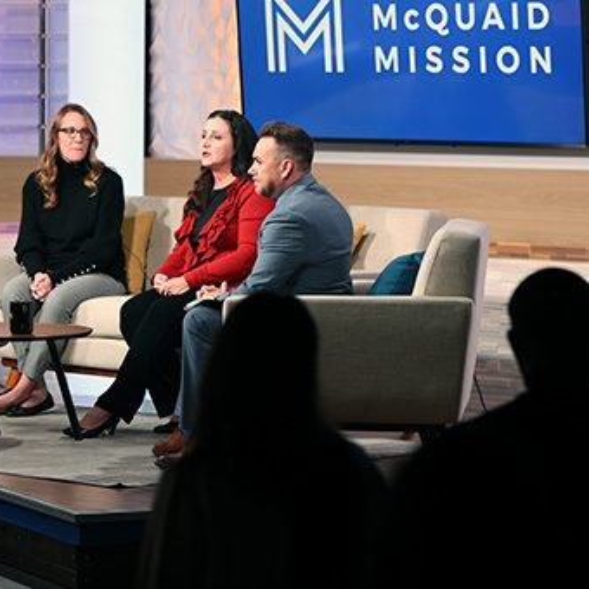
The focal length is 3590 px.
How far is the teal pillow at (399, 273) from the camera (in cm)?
1139.1
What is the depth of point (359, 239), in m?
12.648
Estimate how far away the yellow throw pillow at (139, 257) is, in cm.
1339.7
